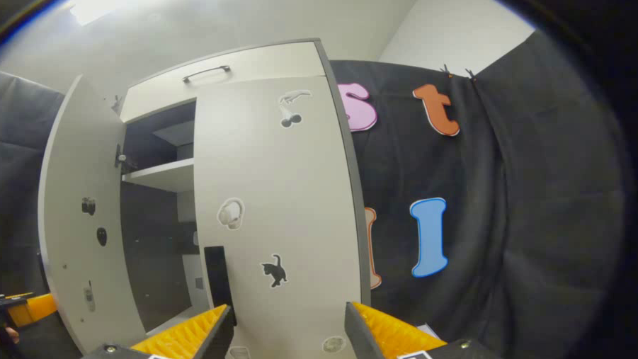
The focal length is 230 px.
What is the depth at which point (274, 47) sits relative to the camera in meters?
0.465

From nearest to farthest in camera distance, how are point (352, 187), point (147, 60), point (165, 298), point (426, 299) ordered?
point (352, 187), point (165, 298), point (426, 299), point (147, 60)

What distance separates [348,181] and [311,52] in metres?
0.364

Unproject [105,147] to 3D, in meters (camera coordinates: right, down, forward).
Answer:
(-0.421, -0.099, 0.306)

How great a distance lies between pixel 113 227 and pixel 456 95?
50.19 inches

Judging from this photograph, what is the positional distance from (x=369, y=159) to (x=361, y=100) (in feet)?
0.855

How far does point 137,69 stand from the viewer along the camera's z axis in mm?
1253

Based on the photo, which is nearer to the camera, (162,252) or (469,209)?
(162,252)

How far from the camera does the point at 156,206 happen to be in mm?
493

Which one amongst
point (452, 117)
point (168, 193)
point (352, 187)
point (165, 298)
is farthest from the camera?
point (452, 117)

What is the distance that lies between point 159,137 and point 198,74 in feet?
0.837

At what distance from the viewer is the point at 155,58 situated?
4.390ft

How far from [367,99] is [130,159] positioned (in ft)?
2.599

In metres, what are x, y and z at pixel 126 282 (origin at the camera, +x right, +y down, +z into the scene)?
(-0.393, 0.226, 0.294)

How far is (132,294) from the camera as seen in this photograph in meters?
0.306

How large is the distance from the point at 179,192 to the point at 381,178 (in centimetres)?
65.3

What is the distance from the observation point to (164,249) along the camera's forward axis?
0.489 meters

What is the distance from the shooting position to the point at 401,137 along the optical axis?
2.550 feet

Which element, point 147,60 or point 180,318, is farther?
point 147,60

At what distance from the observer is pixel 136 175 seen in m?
0.383

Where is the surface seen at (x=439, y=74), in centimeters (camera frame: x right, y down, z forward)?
(58.0, -57.9, 86.7)

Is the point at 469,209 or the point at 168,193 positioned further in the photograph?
the point at 469,209

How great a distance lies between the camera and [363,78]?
32.98 inches
